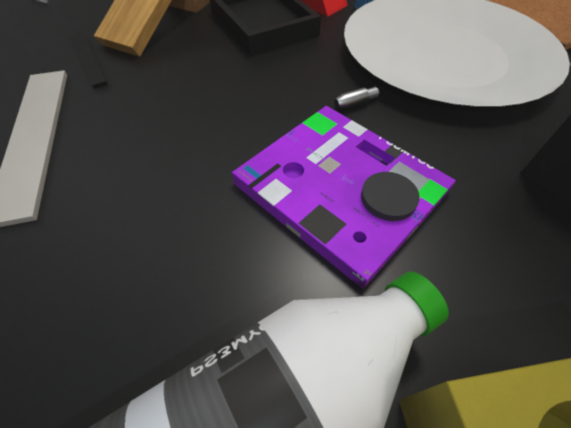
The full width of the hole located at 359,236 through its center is 1 centimetre.
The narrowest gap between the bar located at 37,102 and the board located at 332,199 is 15 centimetres.
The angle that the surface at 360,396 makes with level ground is 30 degrees.
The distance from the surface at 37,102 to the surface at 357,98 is 30 centimetres.
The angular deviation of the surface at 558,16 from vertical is 80 degrees.
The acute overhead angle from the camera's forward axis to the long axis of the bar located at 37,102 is 14 degrees.
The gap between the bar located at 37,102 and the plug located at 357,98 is 25 centimetres.
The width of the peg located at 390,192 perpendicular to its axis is 4 centimetres.
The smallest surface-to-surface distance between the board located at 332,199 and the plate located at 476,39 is 6 centimetres.
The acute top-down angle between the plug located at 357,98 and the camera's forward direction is 65 degrees.
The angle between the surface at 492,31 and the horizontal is 19 degrees.
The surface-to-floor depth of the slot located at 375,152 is 1 centimetre.
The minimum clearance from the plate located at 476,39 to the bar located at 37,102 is 29 centimetres.
